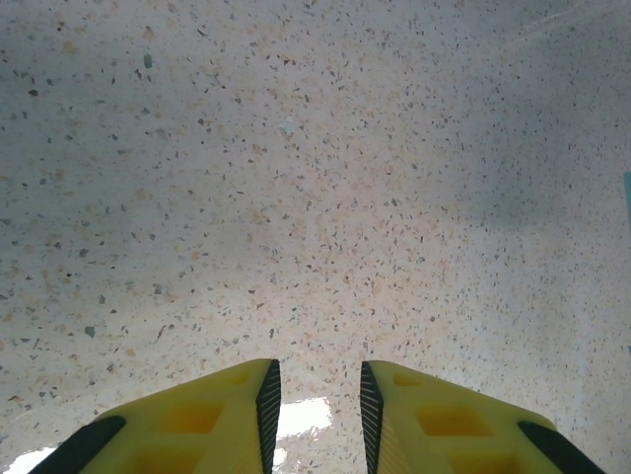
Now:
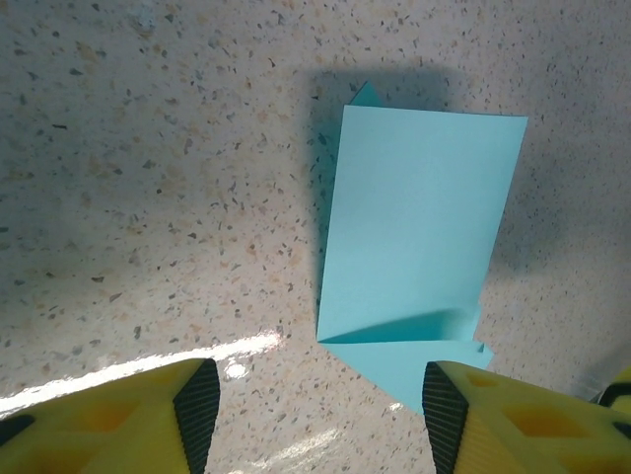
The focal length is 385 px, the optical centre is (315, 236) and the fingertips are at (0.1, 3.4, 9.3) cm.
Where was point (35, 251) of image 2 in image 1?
[220, 269]
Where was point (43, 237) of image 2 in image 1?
[225, 261]
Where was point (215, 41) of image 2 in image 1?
[326, 140]
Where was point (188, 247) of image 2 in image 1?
[306, 274]
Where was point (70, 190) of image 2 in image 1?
[241, 231]
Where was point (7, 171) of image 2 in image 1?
[211, 218]
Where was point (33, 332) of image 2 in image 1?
[213, 323]
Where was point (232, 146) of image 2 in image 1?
[335, 206]
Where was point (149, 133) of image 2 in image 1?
[286, 197]
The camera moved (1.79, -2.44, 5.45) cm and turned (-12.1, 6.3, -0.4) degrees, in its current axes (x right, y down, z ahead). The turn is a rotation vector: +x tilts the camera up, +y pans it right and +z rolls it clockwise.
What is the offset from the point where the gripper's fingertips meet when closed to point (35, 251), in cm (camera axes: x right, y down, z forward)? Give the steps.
Match in image 1: (220, 269)
Lens distortion: small
Without the rotation = (220, 269) rotated by (12.1, -6.3, 0.4) degrees = (173, 186)
Shift in x = 173 − 35 = 138 px
Pixels from centre = 173 − 315 = -142 px
Depth = (focal length × move right − pixels from centre × move ahead) / shift = (385 × 1.79 − (-142) × 5.45) / 138 = (689.15 − (-773.9)) / 138 = 1463.05 / 138 = 10.6 cm
Right of the camera = (x − centre x) × depth / focal length = (35 − 315) × 10.6 / 385 = -7.7 cm
Down from the camera = (y − centre y) × depth / focal length = (251 − 236) × 10.6 / 385 = 0.4 cm
Offset = (right, down, depth) − fingertips = (-7.7, 0.4, 10.6) − (0.1, 3.4, 9.3) = (-7.8, -3.0, 1.3) cm
Between the fingers? no
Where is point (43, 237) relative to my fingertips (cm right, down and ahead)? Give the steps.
Match in image 1: (225, 261)
Lens distortion: small
Without the rotation = (225, 261) rotated by (12.1, -6.3, 0.4) degrees = (178, 178)
Shift in x = 178 − 43 = 135 px
Pixels from centre = 178 − 315 = -137 px
Depth = (focal length × move right − pixels from centre × move ahead) / shift = (385 × 1.79 − (-137) × 5.45) / 135 = (689.15 − (-746.65)) / 135 = 1435.8 / 135 = 10.6 cm
Right of the camera = (x − centre x) × depth / focal length = (43 − 315) × 10.6 / 385 = -7.5 cm
Down from the camera = (y − centre y) × depth / focal length = (237 − 236) × 10.6 / 385 = 0.0 cm
Offset = (right, down, depth) − fingertips = (-7.5, 0.0, 10.6) − (0.1, 3.4, 9.3) = (-7.6, -3.4, 1.3) cm
Between the fingers? no
